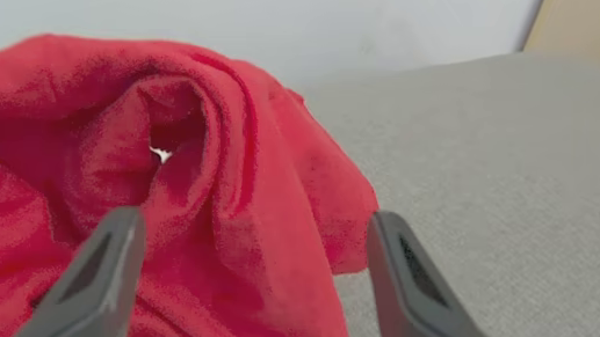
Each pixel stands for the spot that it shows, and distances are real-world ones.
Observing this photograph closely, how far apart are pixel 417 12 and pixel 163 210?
0.894 meters

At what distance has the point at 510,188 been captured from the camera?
1.406ft

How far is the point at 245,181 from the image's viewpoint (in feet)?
0.429

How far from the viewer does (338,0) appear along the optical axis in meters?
0.830

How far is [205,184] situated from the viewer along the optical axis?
0.129 m

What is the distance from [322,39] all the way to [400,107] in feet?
1.134

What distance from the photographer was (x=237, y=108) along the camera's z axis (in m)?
0.130

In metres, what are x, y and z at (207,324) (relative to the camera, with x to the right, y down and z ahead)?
(-0.023, 0.038, 0.135)

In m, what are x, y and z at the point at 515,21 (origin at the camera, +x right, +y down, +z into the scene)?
(0.421, -0.289, 1.149)

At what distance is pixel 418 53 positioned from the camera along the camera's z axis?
1008mm

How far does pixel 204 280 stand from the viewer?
5.45 inches

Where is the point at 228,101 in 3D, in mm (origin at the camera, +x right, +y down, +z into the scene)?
(-16, -15, 128)

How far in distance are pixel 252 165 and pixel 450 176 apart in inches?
12.67

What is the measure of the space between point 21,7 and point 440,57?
2.378 ft

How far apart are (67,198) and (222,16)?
610 millimetres

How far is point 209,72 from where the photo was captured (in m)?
0.128

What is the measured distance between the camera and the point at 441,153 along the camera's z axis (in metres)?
0.463
